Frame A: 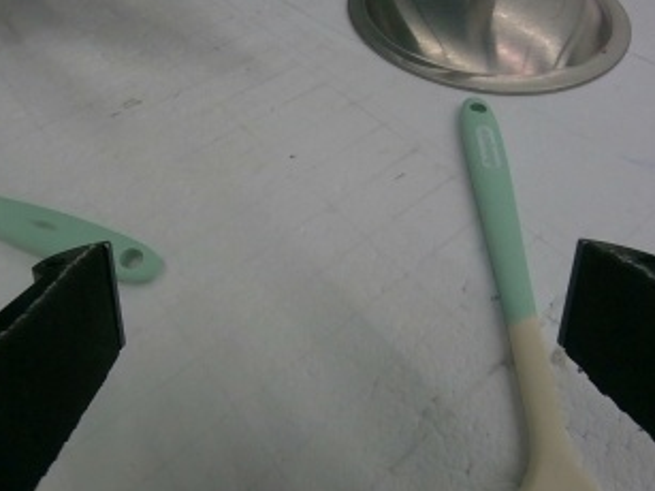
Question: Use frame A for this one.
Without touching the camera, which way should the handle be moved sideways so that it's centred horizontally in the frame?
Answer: Left.

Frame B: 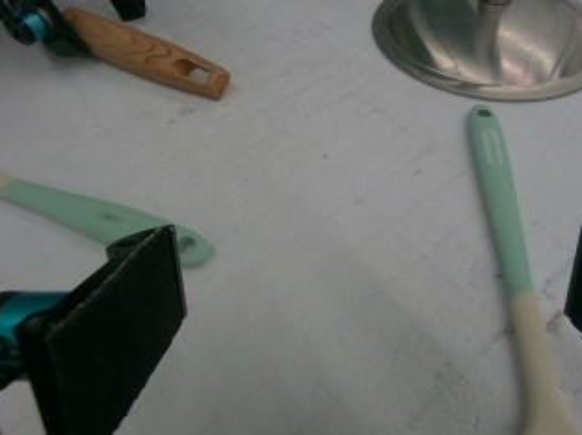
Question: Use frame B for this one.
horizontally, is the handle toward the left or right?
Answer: Left.

